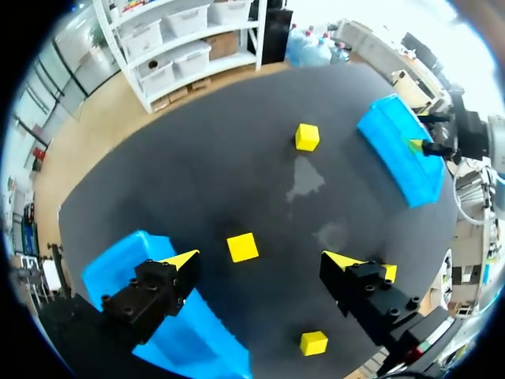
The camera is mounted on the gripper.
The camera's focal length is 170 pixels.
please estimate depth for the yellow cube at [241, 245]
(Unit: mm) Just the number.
189
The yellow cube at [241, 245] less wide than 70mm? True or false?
true
